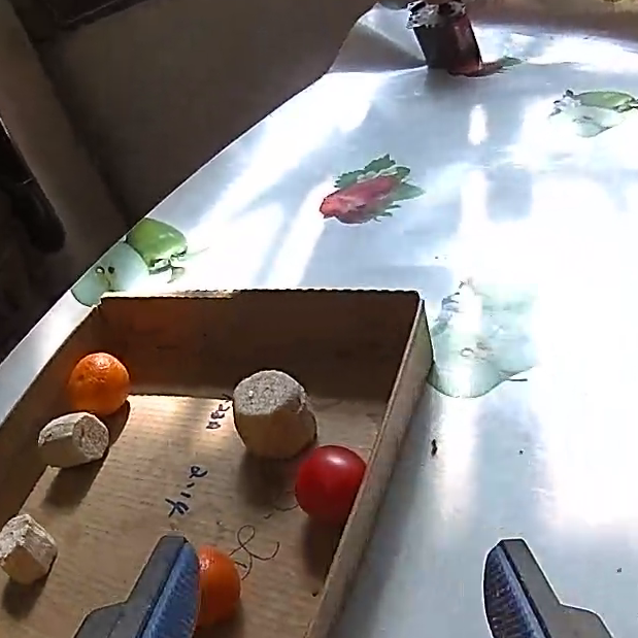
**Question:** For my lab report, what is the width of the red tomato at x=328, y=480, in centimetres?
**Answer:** 2.5 cm

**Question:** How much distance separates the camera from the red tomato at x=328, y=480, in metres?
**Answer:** 0.225 m

